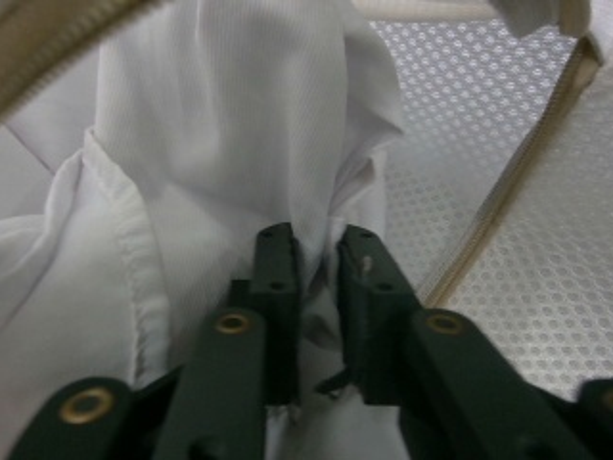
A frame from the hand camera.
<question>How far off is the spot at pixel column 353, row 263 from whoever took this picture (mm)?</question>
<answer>Roughly 89 millimeters.</answer>
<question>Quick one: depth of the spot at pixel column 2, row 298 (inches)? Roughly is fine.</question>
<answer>Maybe 5 inches.</answer>
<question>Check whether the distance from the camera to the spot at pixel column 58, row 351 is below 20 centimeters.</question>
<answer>yep</answer>
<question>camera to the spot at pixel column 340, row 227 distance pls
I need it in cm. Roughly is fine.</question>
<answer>Close to 10 centimeters.</answer>
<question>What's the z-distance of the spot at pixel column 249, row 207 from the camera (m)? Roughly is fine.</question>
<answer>That's 0.11 meters.</answer>
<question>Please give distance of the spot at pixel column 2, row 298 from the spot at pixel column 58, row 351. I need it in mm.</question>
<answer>Around 34 millimeters.</answer>
